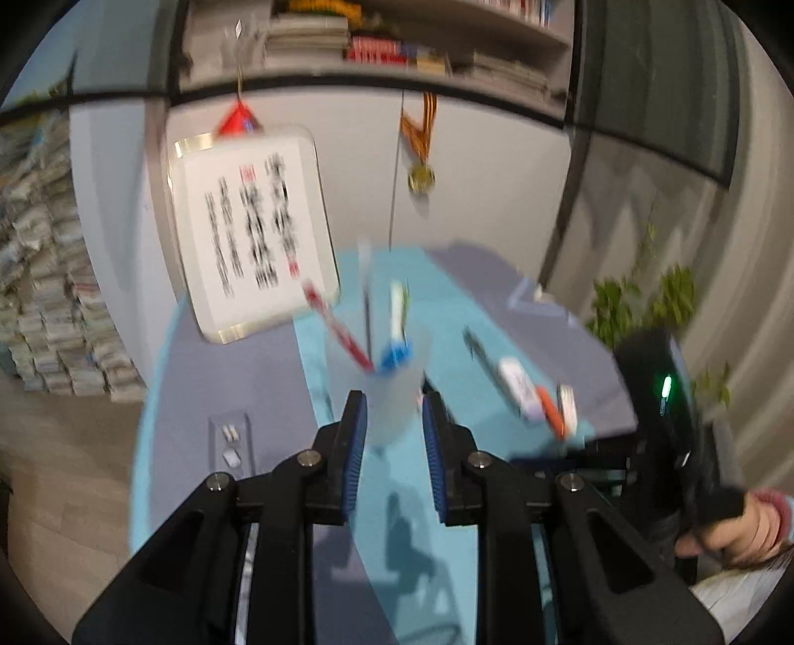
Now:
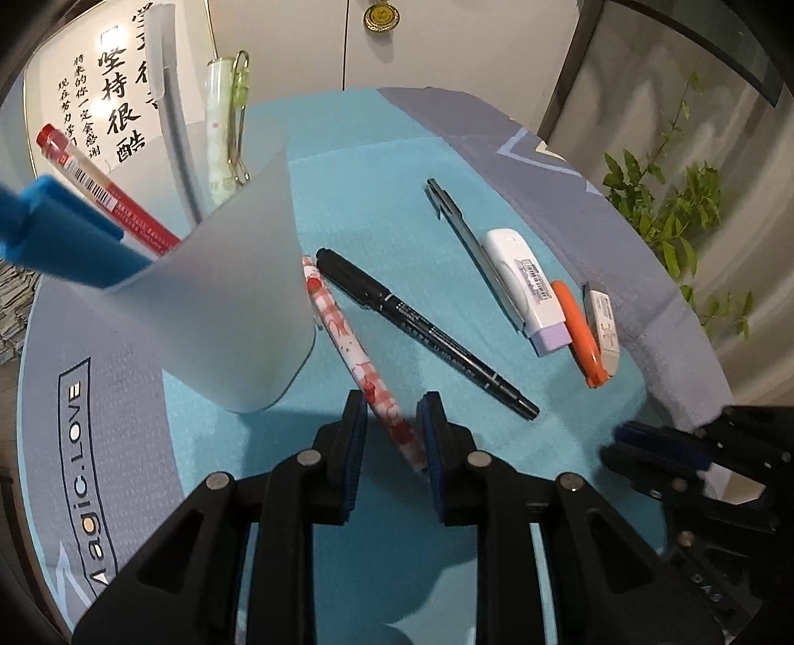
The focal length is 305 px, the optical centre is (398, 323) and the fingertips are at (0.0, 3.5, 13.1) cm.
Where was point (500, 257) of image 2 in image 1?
[506, 373]
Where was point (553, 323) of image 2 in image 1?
[535, 409]
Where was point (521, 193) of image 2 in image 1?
[521, 335]
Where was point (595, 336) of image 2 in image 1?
[562, 414]
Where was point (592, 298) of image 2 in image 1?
[561, 393]
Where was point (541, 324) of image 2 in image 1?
[527, 410]
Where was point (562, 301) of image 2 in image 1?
[542, 397]
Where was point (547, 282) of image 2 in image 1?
[533, 387]
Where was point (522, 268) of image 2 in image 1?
[519, 379]
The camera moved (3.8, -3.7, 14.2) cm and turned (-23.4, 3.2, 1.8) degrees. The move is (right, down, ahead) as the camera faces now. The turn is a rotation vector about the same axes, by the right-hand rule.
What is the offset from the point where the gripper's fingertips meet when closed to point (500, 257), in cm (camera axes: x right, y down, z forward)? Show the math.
Same point in image 1: (506, 373)
Lens distortion: too large to triangulate
Estimated depth ~ 15.9 cm
Right of the camera ~ 5.7 cm
Down from the camera ~ -3.7 cm
Offset = (right, down, depth) - fingertips = (5.7, -3.7, 15.9) - (0.0, 3.5, 13.1) = (5.7, -7.2, 2.8) cm
If I closed now, would that point be between the fingertips? no
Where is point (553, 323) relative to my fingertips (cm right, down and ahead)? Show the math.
Same point in image 1: (535, 409)
Lens distortion: too large to triangulate
Estimated depth ~ 14.5 cm
Right of the camera ~ 8.1 cm
Down from the camera ~ 0.0 cm
Offset = (right, down, depth) - fingertips = (8.1, 0.0, 14.5) - (0.0, 3.5, 13.1) = (8.1, -3.5, 1.4) cm
If I closed now, would that point be between the fingertips? no
